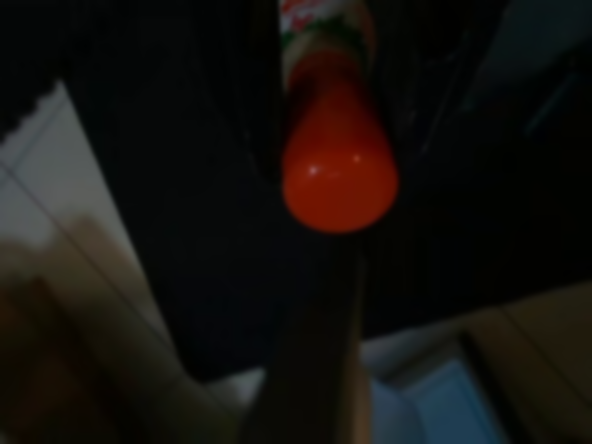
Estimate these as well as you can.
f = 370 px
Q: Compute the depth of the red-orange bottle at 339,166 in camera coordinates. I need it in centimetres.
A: ~6.9 cm
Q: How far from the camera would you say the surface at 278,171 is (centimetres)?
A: ~8.5 cm
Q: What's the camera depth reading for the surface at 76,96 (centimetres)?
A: ~70.3 cm
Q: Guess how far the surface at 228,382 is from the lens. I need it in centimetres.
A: ~77.6 cm
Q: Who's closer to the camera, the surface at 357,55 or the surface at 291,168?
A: the surface at 291,168
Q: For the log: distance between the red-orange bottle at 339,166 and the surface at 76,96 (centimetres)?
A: ~80.2 cm
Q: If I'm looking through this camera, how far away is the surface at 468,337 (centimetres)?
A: ~62.0 cm
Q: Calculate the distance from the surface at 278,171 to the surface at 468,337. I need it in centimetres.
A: ~64.4 cm
